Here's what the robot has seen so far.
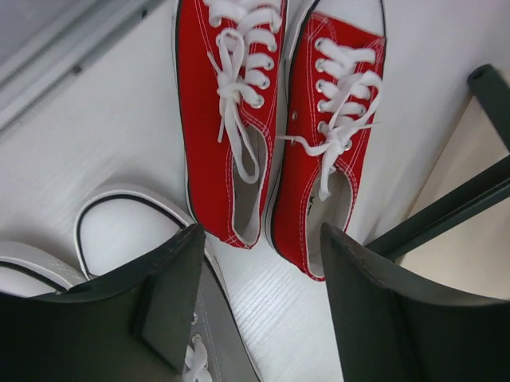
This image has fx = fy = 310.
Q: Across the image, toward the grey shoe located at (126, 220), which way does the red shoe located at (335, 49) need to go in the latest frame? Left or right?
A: left
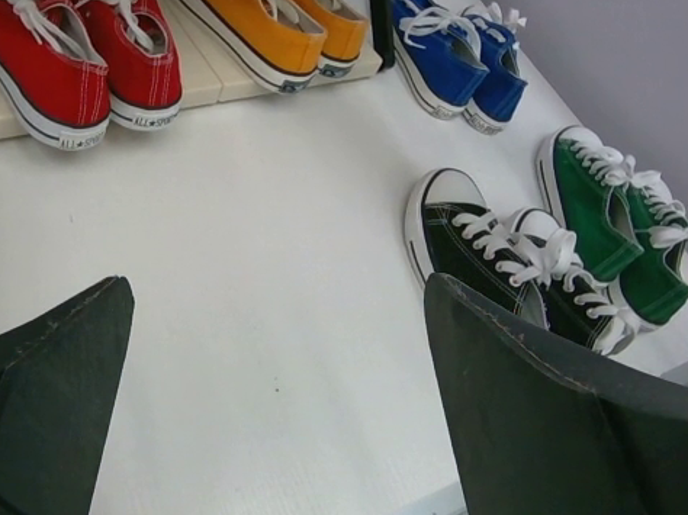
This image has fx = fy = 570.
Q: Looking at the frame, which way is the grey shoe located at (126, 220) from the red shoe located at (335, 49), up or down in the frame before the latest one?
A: down
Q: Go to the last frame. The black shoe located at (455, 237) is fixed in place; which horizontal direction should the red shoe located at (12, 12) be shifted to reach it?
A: right
